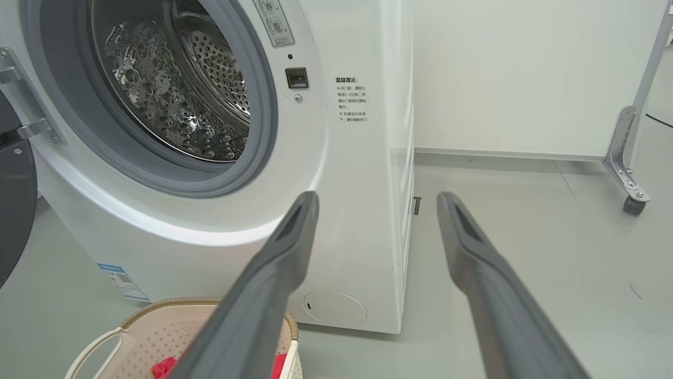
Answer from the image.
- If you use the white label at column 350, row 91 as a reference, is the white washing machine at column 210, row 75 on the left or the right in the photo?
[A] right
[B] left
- B
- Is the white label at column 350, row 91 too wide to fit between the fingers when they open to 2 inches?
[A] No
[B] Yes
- A
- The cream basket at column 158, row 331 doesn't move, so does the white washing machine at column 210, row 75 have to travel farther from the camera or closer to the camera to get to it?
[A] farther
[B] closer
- B
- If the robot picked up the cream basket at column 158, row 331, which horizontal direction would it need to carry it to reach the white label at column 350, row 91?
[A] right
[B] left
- A
